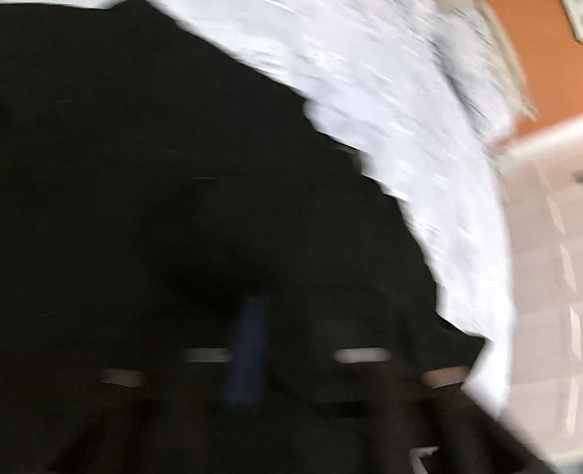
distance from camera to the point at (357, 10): 19.5in
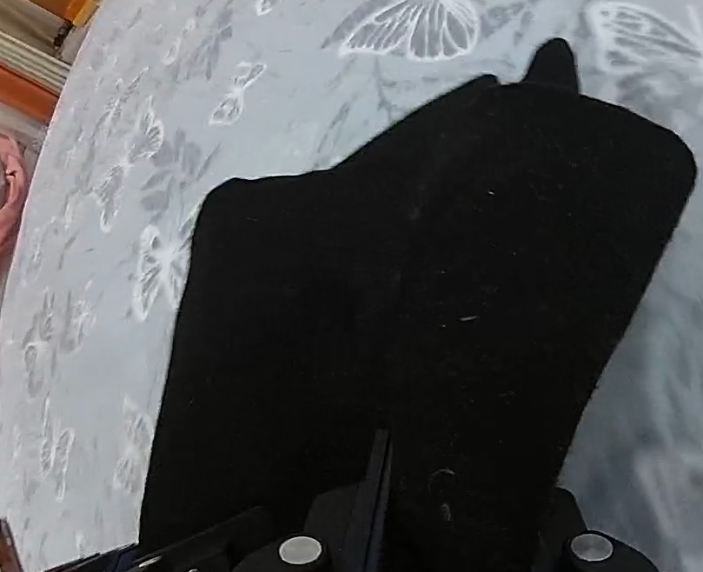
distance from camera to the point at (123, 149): 23.6in
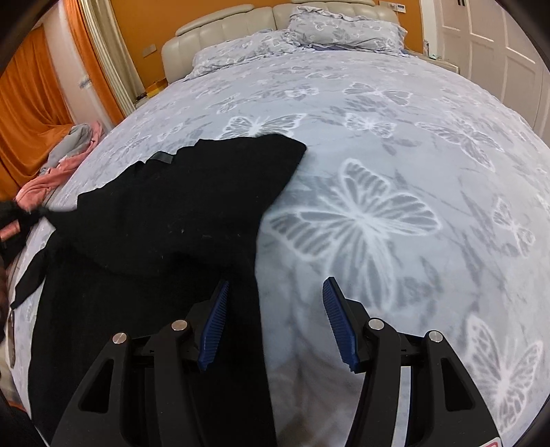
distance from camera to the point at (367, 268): 5.1in
